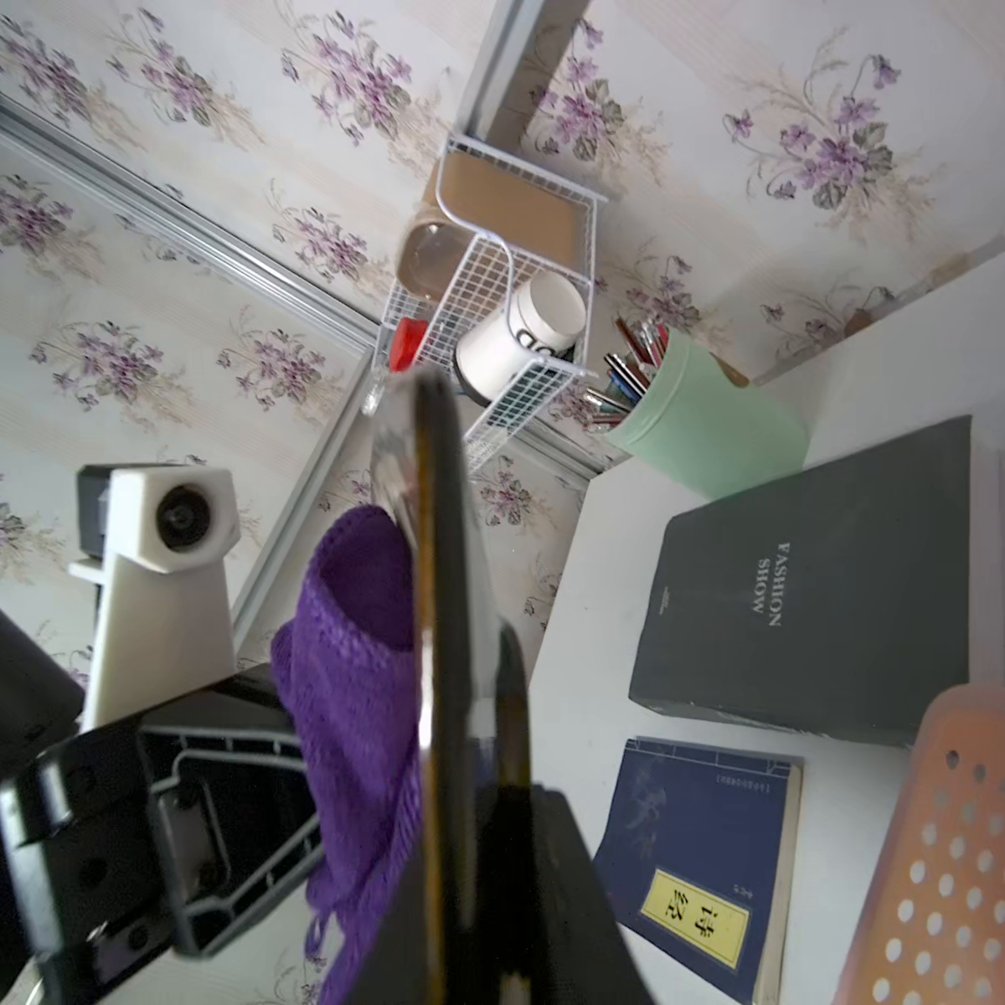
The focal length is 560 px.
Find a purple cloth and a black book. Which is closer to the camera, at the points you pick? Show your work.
Purple cloth: at (366, 759), depth ≈ 13.7 cm
Black book: at (824, 601), depth ≈ 36.7 cm
Depths: 13.7 < 36.7
Closer to the camera: purple cloth
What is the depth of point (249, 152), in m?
0.671
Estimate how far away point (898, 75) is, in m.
0.397
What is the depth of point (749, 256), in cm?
54.9
